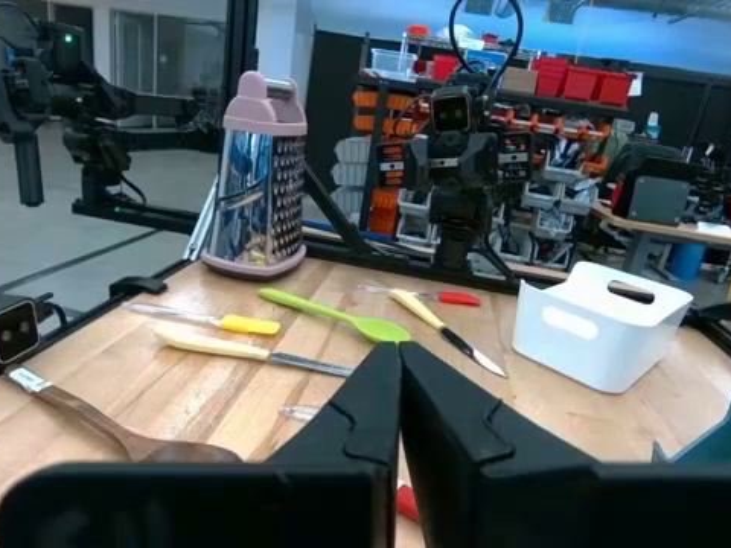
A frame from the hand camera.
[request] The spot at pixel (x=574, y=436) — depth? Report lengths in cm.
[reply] roughly 42.5 cm
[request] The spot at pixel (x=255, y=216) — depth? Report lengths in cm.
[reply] roughly 63.0 cm
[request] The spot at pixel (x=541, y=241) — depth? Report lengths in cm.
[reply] roughly 236.3 cm
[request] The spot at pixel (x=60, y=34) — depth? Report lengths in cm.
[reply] roughly 68.3 cm
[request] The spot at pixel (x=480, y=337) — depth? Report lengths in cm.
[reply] roughly 59.0 cm
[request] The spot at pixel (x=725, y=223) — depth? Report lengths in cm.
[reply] roughly 240.3 cm
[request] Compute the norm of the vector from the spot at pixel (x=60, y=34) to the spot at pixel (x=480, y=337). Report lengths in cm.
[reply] roughly 71.4 cm
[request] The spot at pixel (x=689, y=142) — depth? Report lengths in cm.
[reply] roughly 403.0 cm
